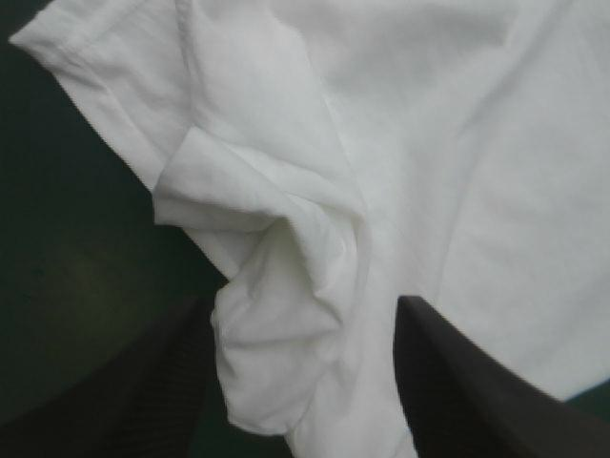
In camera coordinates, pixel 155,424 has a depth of 3.2 inches.
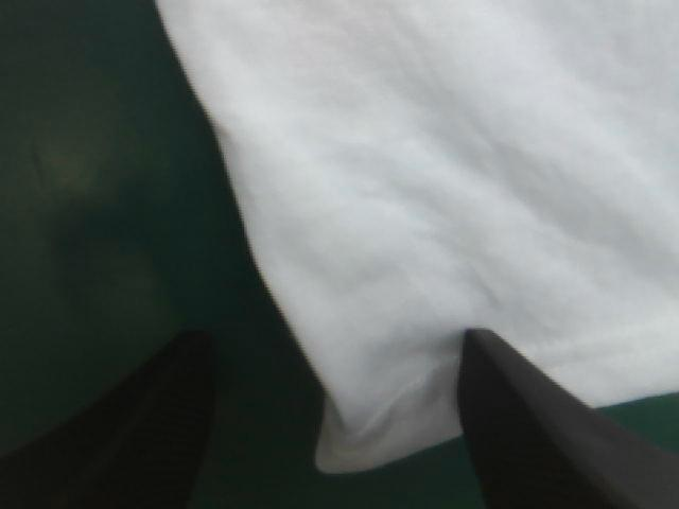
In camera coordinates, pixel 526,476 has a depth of 3.3 inches.
